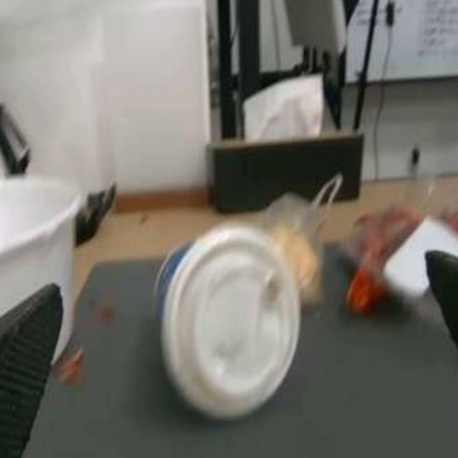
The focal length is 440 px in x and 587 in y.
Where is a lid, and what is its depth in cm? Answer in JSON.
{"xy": [230, 313], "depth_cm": 26.6}
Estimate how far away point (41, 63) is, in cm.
71.1
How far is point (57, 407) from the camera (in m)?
0.307
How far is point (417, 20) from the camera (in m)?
2.465
